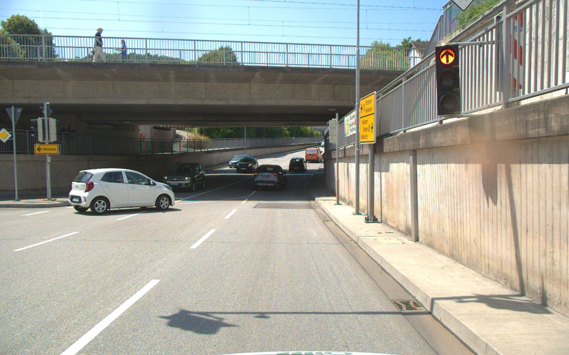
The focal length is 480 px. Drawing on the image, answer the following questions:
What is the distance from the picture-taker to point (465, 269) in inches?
272

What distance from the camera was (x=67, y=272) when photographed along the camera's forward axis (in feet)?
23.9

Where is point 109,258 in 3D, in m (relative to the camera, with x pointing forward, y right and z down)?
(8.45, -3.18, 1.41)

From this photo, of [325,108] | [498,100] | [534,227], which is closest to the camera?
[534,227]

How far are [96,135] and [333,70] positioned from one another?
21.9 meters

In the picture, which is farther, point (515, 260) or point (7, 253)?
point (7, 253)

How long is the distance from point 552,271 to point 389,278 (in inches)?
101

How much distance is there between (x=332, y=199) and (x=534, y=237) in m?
16.8

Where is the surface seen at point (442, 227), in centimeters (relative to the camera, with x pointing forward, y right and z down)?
(832, 266, 87)

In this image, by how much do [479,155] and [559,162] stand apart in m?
1.86

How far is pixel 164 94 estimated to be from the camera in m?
26.7

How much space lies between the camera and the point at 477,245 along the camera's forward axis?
684cm

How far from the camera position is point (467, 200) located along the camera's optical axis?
718 centimetres

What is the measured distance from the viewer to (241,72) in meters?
25.0

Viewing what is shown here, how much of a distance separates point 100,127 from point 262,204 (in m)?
25.2

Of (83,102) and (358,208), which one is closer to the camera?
(358,208)

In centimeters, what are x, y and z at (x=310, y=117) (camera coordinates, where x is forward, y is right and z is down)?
(3901, 176, -446)

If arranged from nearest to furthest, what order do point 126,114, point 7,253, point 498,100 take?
1. point 498,100
2. point 7,253
3. point 126,114

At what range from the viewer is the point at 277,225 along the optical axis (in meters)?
14.0

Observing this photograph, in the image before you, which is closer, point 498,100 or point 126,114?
point 498,100

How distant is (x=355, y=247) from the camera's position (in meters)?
9.90

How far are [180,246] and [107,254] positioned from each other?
1.54m

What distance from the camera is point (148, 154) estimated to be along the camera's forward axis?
4365cm
